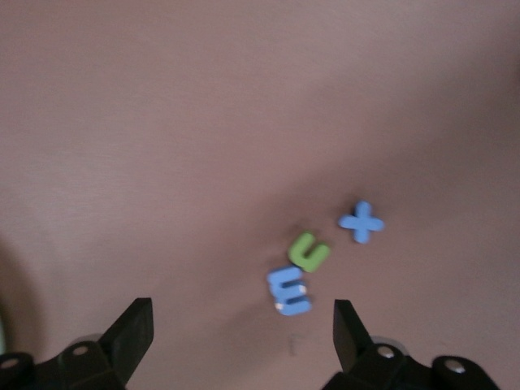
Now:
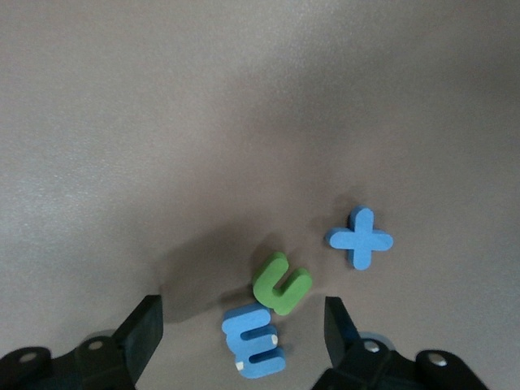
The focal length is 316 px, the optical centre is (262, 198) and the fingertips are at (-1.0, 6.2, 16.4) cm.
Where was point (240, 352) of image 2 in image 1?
[279, 296]
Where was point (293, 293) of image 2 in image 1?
[317, 257]
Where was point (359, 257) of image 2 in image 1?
[360, 234]
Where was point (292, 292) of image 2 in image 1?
[315, 256]
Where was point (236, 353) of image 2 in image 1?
[277, 297]
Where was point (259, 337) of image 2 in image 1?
[293, 286]
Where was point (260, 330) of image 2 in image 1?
[293, 282]
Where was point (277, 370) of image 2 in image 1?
[305, 311]
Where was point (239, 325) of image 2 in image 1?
[278, 277]
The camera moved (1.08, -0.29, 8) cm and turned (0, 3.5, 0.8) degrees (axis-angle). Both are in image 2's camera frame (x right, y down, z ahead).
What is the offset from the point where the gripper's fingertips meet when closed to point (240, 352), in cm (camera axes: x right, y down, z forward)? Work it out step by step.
Same point in image 1: (279, 296)
Lens distortion: small
With the camera's turn undone = (279, 296) rotated by (0, -3.5, -0.8) degrees = (261, 296)
Parallax in y = 296 - 352 = -56 px
Pixels from centre = 296 - 198 = 98 px
Depth = (focal length * move down - pixels from centre * move ahead) / parallax = (316 * (-0.29) - 98 * 8) / (-56) = (-91.64 - 784) / (-56) = -875.64 / (-56) = 15.6 cm
Right of the camera = (x - centre x) * depth / focal length = (240 - 262) * 15.6 / 316 = -1.1 cm
Down from the camera = (y - centre y) * depth / focal length = (352 - 198) * 15.6 / 316 = 7.6 cm
From the fingertips = (right, down, depth) - fingertips = (-1.1, 7.6, 15.6) - (-1.0, 6.2, 16.4) = (-0.1, 1.4, -0.8) cm
Between the fingers? maybe
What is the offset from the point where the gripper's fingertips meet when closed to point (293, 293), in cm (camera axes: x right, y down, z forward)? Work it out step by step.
Same point in image 1: (317, 257)
Lens distortion: small
With the camera's turn undone = (317, 257) rotated by (0, -3.5, -0.8) degrees = (298, 256)
Parallax in y = 256 - 293 = -37 px
Pixels from centre = 256 - 198 = 58 px
Depth = (focal length * move down - pixels from centre * move ahead) / parallax = (316 * (-0.29) - 58 * 8) / (-37) = (-91.64 - 464) / (-37) = -555.64 / (-37) = 15.0 cm
Right of the camera = (x - centre x) * depth / focal length = (293 - 262) * 15.0 / 316 = 1.5 cm
Down from the camera = (y - centre y) * depth / focal length = (293 - 198) * 15.0 / 316 = 4.5 cm
From the fingertips = (right, down, depth) - fingertips = (1.5, 4.5, 15.0) - (-1.0, 6.2, 16.4) = (2.5, -1.7, -1.4) cm
Between the fingers? maybe
